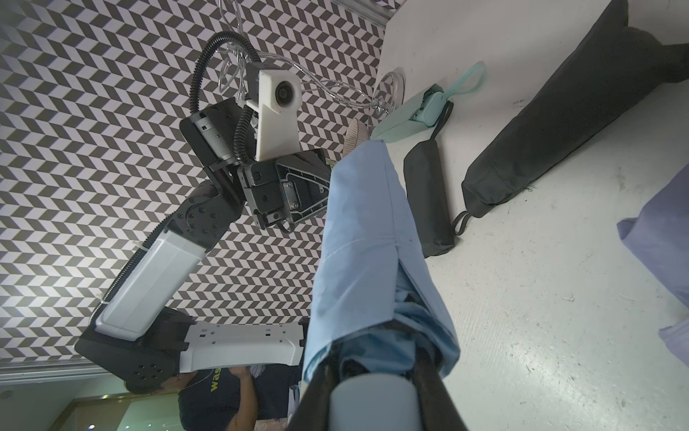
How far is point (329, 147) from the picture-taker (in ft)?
2.372

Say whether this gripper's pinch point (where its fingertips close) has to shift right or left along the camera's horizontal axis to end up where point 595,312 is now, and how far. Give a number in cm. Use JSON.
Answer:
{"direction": "right", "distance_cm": 18.5}

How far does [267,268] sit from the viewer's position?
2.451 ft

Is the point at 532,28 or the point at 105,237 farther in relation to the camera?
the point at 105,237

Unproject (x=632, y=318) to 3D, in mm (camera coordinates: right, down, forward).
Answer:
(194, 63, 168)

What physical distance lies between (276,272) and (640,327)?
0.751 m

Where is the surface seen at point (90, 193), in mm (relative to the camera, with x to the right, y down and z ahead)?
(-607, -61, 549)

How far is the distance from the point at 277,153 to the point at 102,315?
31.5cm

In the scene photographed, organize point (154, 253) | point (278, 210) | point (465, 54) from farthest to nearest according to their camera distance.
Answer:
point (465, 54), point (154, 253), point (278, 210)

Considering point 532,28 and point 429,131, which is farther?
point 429,131

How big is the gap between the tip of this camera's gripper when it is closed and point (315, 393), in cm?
3.4

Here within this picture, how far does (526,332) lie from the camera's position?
23.0cm

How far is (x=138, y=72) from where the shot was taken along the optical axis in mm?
527

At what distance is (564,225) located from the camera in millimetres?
215

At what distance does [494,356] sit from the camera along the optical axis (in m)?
0.255

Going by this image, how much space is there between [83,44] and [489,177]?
0.788 metres

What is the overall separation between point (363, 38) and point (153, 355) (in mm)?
800

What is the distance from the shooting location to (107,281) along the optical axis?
0.602 metres

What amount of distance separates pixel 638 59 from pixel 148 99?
783mm

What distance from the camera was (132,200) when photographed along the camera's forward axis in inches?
22.83

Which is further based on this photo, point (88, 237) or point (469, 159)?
point (88, 237)

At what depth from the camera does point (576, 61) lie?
0.204 m

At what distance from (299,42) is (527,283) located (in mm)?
704

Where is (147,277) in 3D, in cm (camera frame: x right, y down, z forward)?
(-26.9, 6.6, 30.8)

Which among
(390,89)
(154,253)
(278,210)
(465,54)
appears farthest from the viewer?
(390,89)

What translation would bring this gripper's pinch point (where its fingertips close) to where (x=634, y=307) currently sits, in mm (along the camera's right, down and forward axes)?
(195, 5, 74)

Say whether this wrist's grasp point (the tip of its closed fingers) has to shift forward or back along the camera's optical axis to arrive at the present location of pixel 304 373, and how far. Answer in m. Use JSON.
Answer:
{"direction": "back", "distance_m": 0.021}
